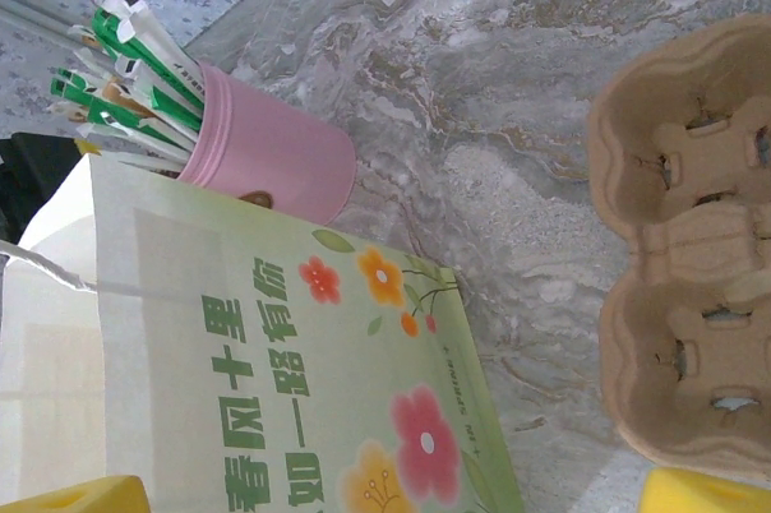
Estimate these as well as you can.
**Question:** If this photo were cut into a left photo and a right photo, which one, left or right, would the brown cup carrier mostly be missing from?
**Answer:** left

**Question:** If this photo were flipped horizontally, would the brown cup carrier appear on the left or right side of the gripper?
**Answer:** left

